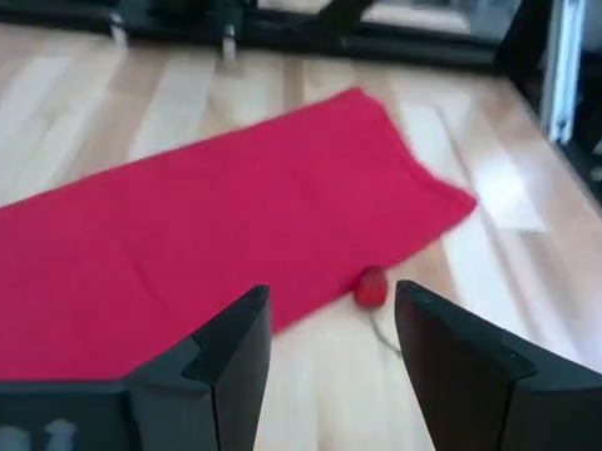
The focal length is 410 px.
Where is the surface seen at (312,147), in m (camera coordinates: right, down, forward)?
(0.009, -0.059, 0.308)

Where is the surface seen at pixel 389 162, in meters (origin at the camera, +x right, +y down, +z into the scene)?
(0.067, -0.048, 0.311)

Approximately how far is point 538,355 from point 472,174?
0.28 m

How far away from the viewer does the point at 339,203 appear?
0.28m

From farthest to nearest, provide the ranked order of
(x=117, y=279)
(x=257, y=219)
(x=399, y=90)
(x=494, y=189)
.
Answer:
(x=399, y=90), (x=494, y=189), (x=257, y=219), (x=117, y=279)

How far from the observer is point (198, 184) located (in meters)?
0.27

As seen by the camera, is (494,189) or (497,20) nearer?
(494,189)

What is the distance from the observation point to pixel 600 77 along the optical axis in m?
0.45

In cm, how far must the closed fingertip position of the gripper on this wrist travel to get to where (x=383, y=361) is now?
11.5

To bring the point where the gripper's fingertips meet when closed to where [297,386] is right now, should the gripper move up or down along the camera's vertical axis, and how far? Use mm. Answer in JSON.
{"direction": "down", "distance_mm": 57}

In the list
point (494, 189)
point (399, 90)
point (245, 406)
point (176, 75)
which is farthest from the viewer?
point (399, 90)

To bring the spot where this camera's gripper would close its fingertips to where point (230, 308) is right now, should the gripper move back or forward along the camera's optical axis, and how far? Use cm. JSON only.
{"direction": "back", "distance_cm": 2.2}

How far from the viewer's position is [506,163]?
0.34m

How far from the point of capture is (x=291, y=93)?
1.229 feet

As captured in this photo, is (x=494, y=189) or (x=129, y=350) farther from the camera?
(x=494, y=189)

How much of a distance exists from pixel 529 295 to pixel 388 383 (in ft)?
0.38

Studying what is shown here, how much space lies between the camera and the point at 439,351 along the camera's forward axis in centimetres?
7.9

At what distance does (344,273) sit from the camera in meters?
0.24

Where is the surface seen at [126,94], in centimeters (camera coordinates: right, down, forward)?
(-14.9, -11.1, 34.2)

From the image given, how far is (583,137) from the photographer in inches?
19.77

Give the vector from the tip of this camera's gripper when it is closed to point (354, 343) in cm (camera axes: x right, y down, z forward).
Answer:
(2.0, 4.2, 10.3)

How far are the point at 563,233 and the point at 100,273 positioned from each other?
0.31 m

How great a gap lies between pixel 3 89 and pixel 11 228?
0.553 feet

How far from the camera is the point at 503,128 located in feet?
1.25

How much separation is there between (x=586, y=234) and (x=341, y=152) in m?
0.19

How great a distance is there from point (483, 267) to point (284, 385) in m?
0.15

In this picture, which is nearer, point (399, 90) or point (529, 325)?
point (529, 325)
